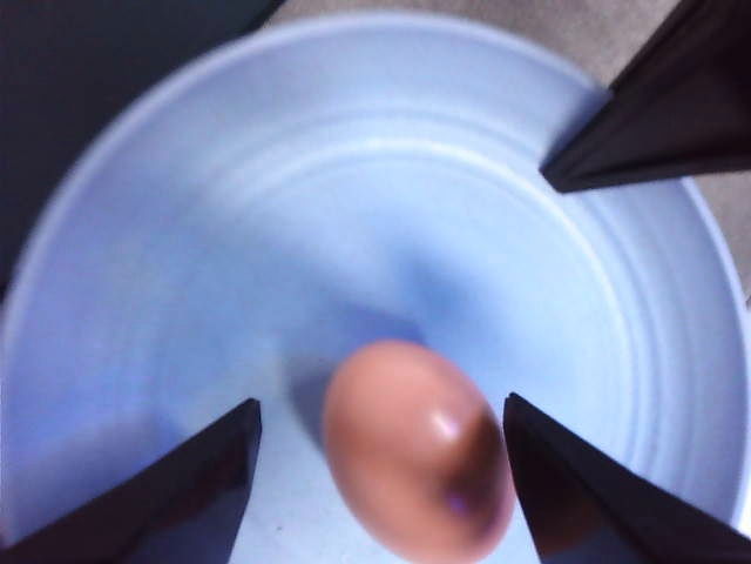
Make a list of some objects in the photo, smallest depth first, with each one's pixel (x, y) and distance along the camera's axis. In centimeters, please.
1. brown egg: [414, 449]; 11.9 cm
2. light blue plate: [293, 199]; 17.0 cm

